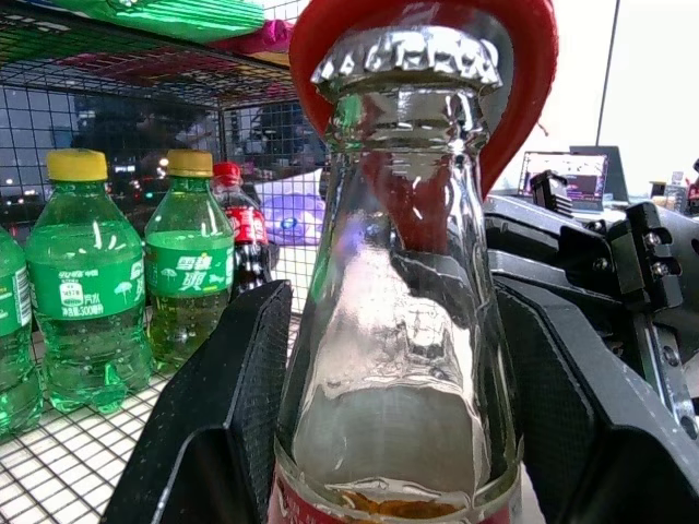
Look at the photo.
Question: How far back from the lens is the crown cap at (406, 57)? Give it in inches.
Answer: Somewhere near 2.7 in.

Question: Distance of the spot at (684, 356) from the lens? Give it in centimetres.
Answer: That's 14.2 cm.

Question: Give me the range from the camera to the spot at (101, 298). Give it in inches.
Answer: 9.9 in.

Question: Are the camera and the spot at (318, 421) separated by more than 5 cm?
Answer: Yes

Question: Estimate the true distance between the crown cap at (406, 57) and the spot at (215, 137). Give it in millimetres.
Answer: The distance is about 558 mm.

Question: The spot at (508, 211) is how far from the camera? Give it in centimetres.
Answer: It's about 12.9 cm away.

